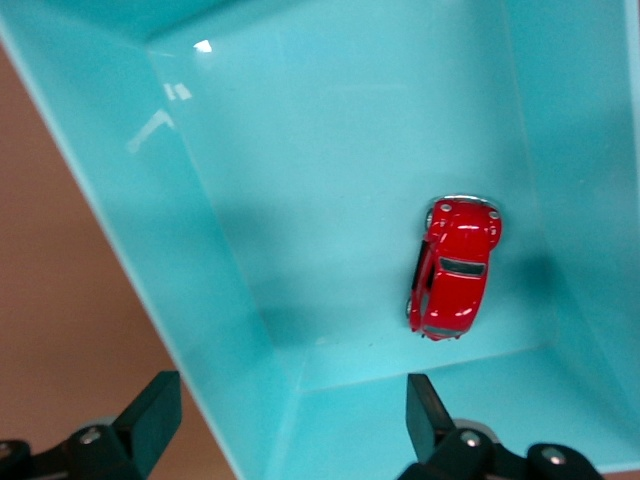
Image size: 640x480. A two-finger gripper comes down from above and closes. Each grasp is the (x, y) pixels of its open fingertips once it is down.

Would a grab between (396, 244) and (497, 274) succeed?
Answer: Yes

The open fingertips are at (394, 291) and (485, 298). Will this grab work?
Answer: Yes

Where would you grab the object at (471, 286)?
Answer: [[402, 262], [489, 280]]

